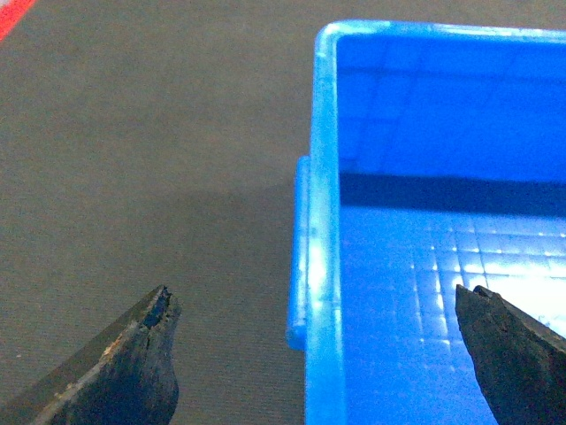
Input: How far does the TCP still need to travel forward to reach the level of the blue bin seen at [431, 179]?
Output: 280mm.
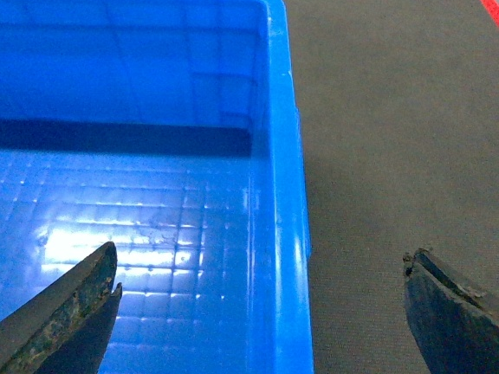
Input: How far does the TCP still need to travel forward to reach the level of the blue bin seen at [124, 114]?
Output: 297mm.
